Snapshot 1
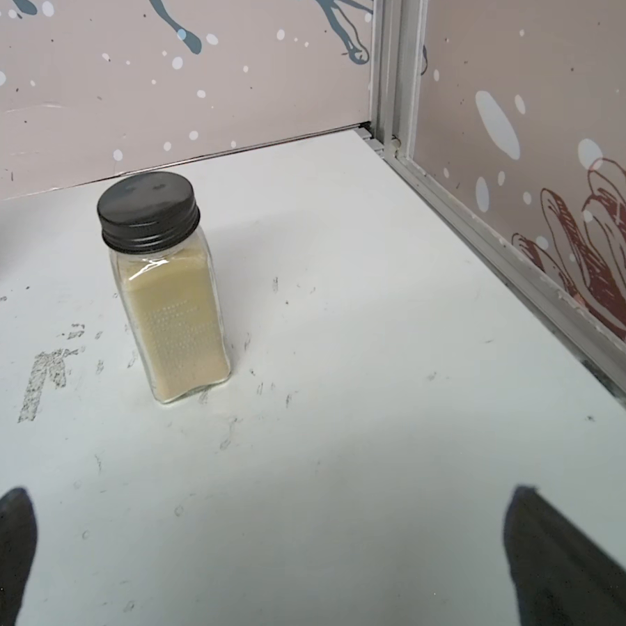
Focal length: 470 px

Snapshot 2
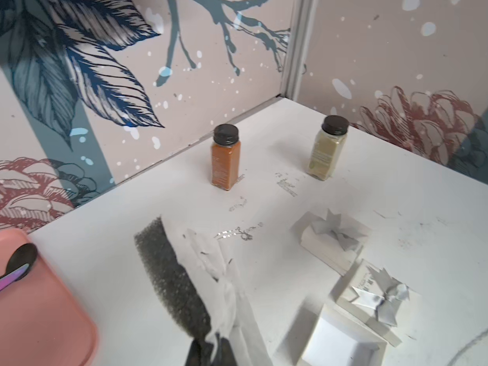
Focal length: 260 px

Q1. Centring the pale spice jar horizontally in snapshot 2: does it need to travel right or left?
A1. left

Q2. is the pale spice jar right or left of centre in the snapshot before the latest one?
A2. left

